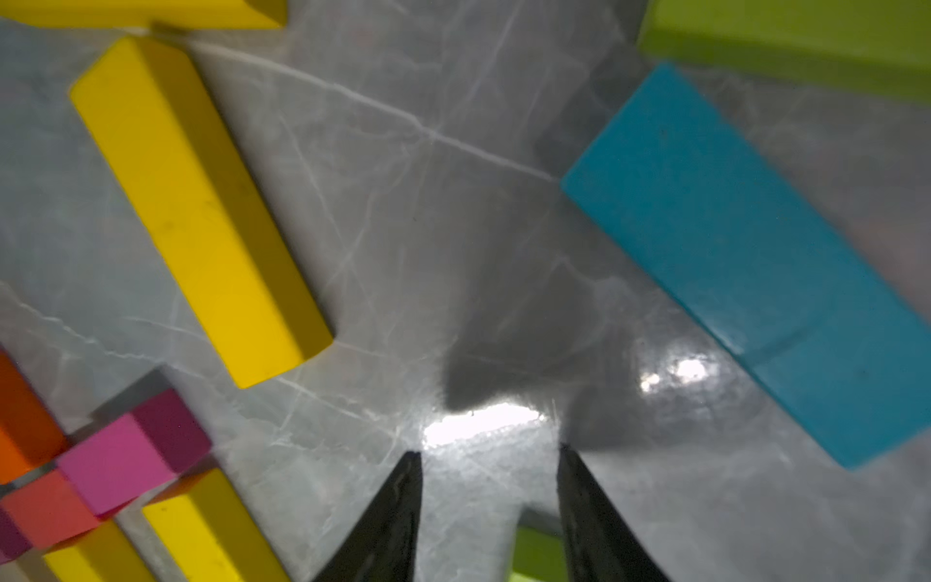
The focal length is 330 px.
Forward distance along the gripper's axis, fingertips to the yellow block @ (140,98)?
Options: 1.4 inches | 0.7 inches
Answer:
1.4 inches
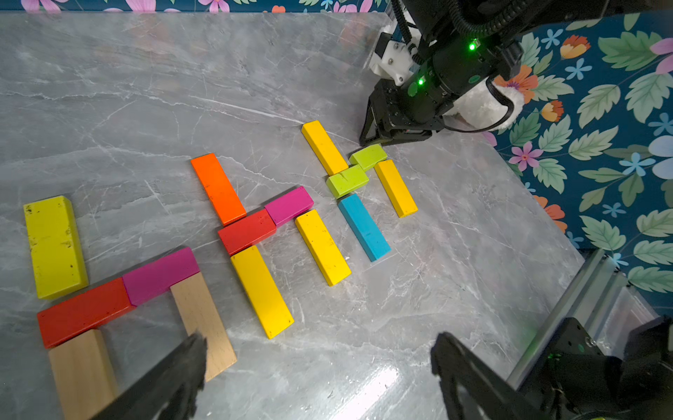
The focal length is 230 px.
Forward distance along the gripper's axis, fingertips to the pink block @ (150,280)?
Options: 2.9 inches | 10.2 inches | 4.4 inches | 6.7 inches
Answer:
4.4 inches
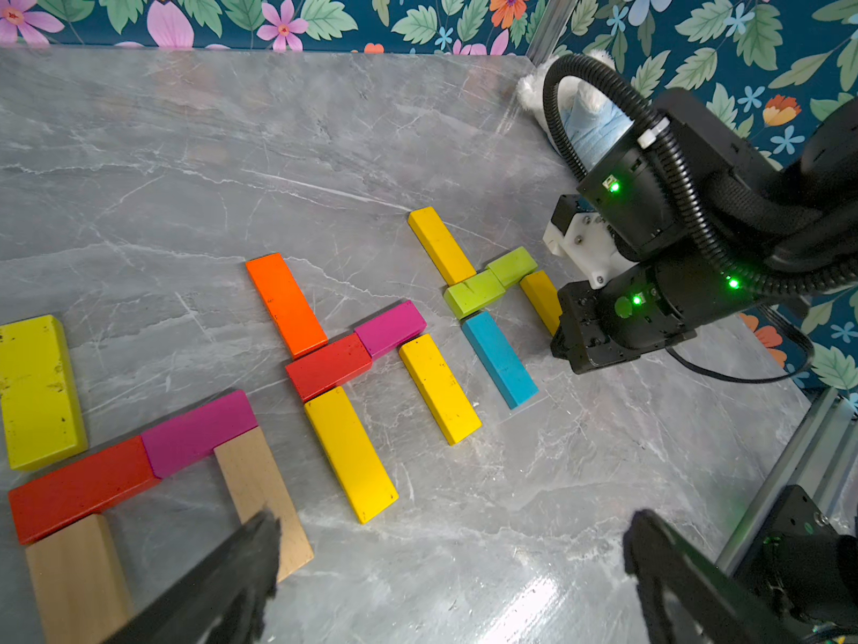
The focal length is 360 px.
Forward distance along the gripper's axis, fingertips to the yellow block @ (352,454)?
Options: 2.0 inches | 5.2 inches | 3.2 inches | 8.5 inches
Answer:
5.2 inches
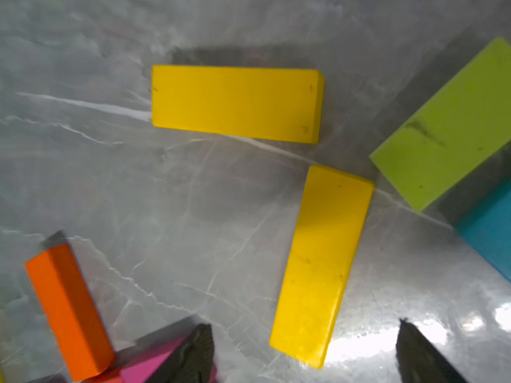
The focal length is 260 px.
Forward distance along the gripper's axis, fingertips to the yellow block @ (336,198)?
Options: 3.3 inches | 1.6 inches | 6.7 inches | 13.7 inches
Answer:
1.6 inches
